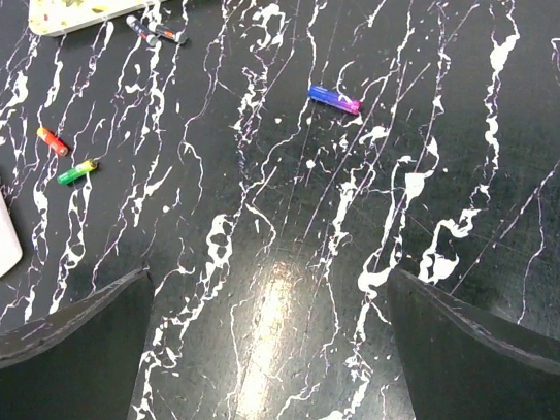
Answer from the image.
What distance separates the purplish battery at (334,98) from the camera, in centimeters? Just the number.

31.6

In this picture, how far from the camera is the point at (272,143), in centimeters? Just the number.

33.7

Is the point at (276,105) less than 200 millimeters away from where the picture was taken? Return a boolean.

False

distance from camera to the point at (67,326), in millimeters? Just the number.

91

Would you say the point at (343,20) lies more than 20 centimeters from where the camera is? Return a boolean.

True

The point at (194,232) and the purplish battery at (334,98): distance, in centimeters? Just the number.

15.9

